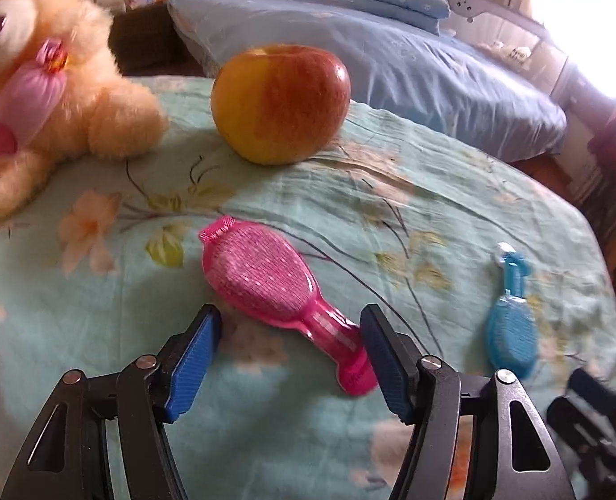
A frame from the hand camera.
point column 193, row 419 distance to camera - 8.9cm.
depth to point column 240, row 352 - 10.9cm.
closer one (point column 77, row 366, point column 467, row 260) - Point column 77, row 366.
